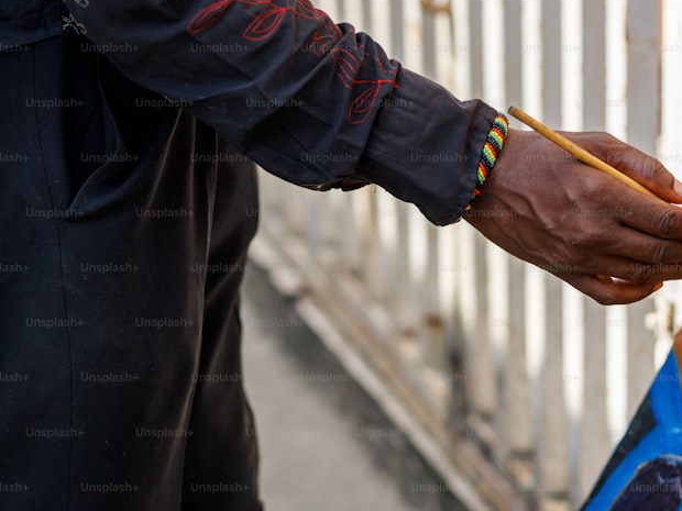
[request] is the beaded bracelet @ <490, 153> thinner than 0.03 metres across
Yes or no?
[reply] yes
[request] Please report the distance between the lens and the beaded bracelet @ <490, 153>. (Unit: meters) No need to be exact. Tell me briefly.
[reply] Roughly 1.2 metres.
